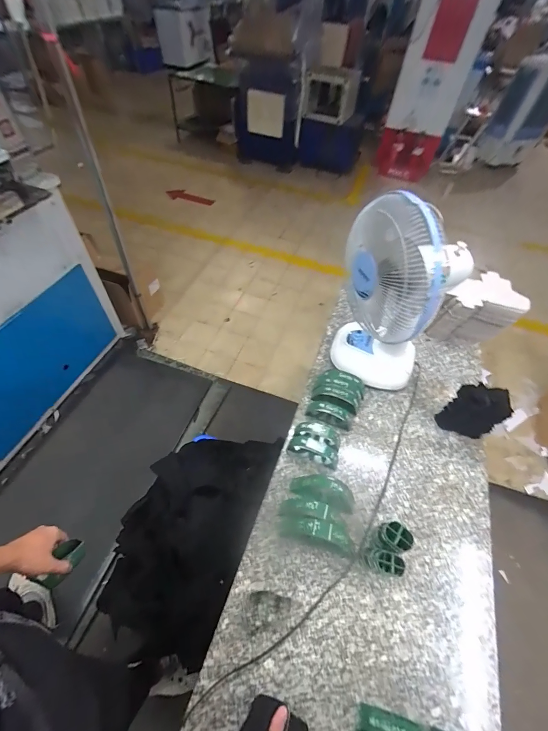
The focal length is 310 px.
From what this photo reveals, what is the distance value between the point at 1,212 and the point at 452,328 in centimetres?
158.4

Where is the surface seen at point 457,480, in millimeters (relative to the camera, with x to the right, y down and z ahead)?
(500, 315, 853)

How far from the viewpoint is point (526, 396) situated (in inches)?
76.19

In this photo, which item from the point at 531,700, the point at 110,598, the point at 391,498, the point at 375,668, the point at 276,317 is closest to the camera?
the point at 375,668

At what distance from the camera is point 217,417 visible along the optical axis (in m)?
1.672

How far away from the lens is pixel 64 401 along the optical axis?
5.469 ft

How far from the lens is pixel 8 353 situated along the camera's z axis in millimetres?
1598

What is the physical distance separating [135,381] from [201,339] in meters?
0.541

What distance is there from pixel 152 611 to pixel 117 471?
0.914m

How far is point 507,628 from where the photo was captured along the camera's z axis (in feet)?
3.661

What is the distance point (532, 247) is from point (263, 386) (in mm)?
2105

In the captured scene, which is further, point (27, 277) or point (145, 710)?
point (27, 277)

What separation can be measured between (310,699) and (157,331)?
77.60 inches

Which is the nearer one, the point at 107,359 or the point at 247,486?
the point at 247,486

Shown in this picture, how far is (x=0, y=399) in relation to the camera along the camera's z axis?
155.7 centimetres

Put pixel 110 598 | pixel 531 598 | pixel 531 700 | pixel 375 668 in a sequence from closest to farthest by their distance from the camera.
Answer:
pixel 375 668 → pixel 110 598 → pixel 531 700 → pixel 531 598

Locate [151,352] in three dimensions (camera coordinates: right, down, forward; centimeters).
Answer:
(-76.0, -7.9, 194.1)

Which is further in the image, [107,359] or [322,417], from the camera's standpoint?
[107,359]

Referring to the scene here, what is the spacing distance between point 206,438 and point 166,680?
0.774 metres

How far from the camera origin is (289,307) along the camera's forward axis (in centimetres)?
237.2

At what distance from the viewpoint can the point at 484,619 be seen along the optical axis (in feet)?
2.207

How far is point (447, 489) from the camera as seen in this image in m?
0.837

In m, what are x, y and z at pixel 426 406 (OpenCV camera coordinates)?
(0.478, 0.128, 0.983)
